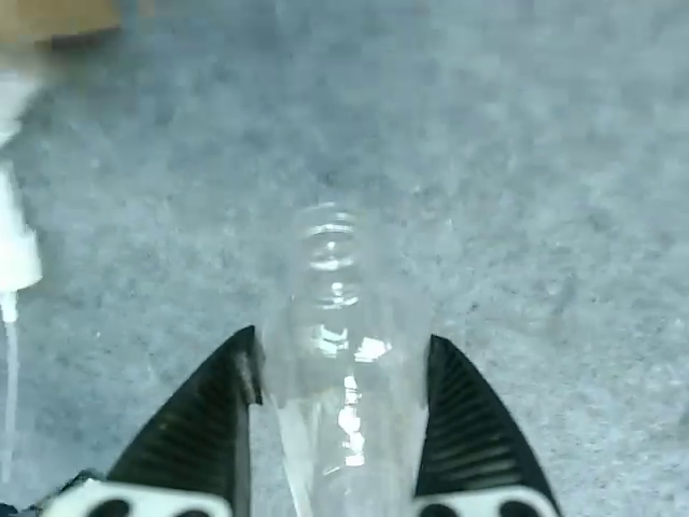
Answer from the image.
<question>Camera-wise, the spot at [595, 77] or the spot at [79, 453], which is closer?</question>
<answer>the spot at [595, 77]</answer>
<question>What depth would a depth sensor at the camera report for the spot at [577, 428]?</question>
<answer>18.8 cm</answer>
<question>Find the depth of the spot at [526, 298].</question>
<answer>16.2 cm</answer>
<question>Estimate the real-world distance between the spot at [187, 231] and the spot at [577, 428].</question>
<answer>16.2 cm</answer>
